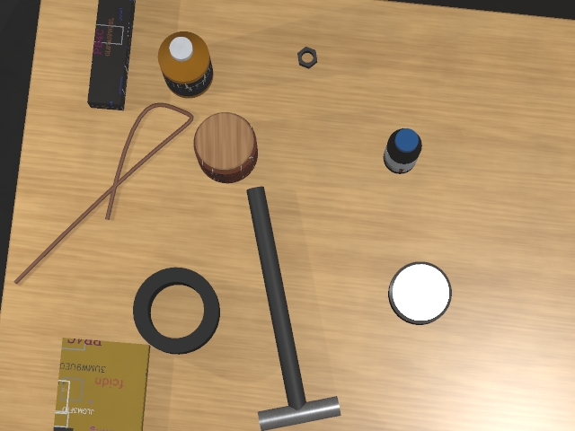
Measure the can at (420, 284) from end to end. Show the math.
Physical size ~ 8.5 cm
Opposite edges: (420, 261), (420, 324)
Size in pixels = 324 - 261 = 63 px
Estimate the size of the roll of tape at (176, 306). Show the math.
Physical size ~ 11.6 cm
Opposite edges: (176, 268), (176, 354)
Size in pixels = 354 - 268 = 86 px
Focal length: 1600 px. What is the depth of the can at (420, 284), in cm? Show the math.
Depth = focal length * physical size / size in pixels = 1600 * 8.5 / 63 = 215.9 cm
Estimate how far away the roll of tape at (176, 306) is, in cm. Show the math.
Depth = focal length * physical size / size in pixels = 1600 * 11.6 / 86 = 215.8 cm
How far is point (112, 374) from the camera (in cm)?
217.0
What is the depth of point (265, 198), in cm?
220.2
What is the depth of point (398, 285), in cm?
217.0
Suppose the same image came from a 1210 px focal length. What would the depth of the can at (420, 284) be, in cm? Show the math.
Depth = focal length * physical size / size in pixels = 1210 * 8.5 / 63 = 163.3 cm
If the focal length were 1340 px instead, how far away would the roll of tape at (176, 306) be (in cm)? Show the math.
Depth = focal length * physical size / size in pixels = 1340 * 11.6 / 86 = 180.7 cm
